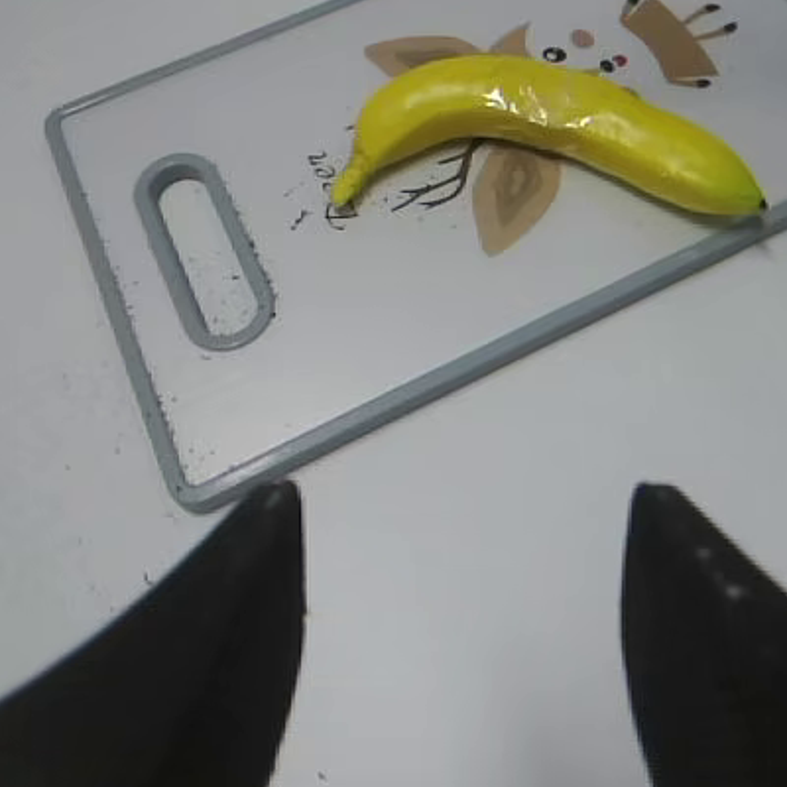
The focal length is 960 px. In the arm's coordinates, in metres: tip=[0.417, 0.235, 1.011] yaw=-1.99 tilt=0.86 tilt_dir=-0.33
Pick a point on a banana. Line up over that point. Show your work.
Banana: at (534, 103)
Where the gripper would land: (519, 732)
Error right in the picture ≈ 0.012 m
Error up in the picture ≈ 0.240 m
Picture right, in the arm's axes = (cos(yaw), sin(yaw)) = (cos(-1.99), sin(-1.99)) = (-0.407, -0.913)
Picture up, in the arm's axes = (-sin(yaw), cos(yaw)) = (0.913, -0.407)
Move = error right * picture right + error up * picture up = 0.012 * (-0.407, -0.913) + 0.240 * (0.913, -0.407) = (0.214, -0.109) m
Goal = tip + move = (0.417, 0.235) + (0.214, -0.109) = (0.631, 0.126) m
Distance to move = sqrt(0.214^2 + (-0.109)^2) = 0.240 m
Lined up to begin with (within 0.02 m)? 0.240 >= 0.02, so no
